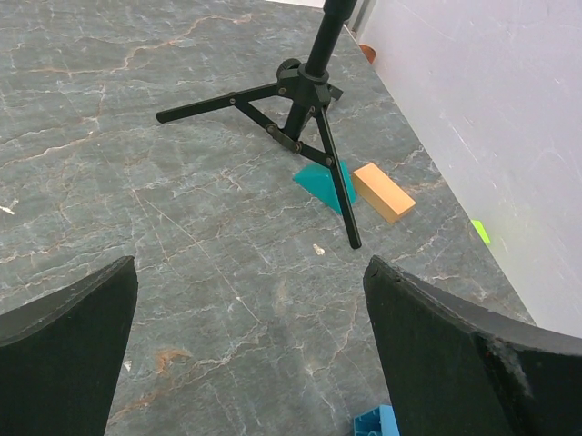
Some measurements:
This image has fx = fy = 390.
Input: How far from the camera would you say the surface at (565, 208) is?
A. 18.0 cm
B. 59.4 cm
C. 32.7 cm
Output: C. 32.7 cm
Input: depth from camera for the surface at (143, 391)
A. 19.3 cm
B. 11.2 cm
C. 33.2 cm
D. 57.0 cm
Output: A. 19.3 cm
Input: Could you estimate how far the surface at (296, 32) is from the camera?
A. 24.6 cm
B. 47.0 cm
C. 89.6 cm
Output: B. 47.0 cm
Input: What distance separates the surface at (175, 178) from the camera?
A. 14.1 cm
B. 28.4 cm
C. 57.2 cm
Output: B. 28.4 cm
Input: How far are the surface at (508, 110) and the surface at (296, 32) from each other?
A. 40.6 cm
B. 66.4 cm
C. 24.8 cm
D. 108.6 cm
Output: C. 24.8 cm
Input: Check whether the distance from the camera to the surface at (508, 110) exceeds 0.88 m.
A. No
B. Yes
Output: A. No
